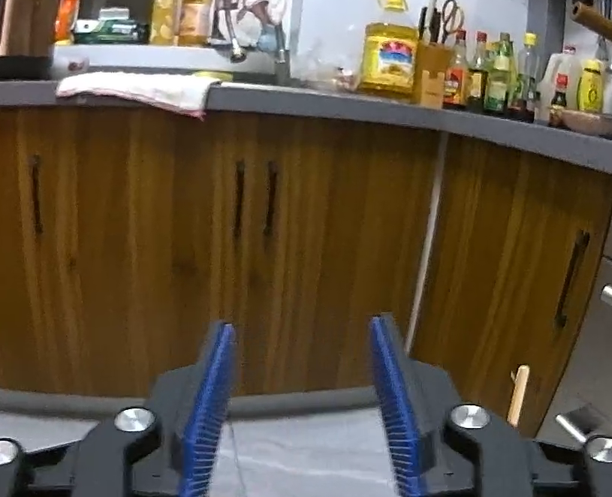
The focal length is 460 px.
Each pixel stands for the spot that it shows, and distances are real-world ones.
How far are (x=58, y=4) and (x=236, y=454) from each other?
1.129 m

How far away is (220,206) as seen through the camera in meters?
0.888

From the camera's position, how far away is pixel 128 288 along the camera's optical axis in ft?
2.939

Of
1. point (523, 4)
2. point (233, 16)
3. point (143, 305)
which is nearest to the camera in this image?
point (143, 305)

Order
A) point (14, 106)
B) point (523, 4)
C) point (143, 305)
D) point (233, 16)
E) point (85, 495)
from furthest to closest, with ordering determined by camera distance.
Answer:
point (523, 4) > point (233, 16) > point (143, 305) > point (14, 106) > point (85, 495)

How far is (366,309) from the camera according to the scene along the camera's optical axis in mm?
1061

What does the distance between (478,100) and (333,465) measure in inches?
39.03

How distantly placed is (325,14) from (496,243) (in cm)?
93.4

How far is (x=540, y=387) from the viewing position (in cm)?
67.0

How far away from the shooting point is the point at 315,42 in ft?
4.297

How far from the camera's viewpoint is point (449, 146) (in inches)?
36.97

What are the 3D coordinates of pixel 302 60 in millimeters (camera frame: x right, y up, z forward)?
(-9, 541, 1259)

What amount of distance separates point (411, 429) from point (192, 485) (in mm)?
42

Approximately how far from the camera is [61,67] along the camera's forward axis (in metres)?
1.019

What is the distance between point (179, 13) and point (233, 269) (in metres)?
0.858

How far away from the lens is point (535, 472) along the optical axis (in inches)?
2.84

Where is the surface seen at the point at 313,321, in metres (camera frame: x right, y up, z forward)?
(0.017, -0.165, 1.036)

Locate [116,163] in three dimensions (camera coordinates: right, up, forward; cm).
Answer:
(-35.4, 15.6, 80.5)

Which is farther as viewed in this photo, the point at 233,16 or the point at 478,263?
the point at 233,16

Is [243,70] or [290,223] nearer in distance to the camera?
[290,223]

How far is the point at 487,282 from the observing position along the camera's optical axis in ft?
2.699

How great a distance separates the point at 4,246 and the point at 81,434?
1.576 ft
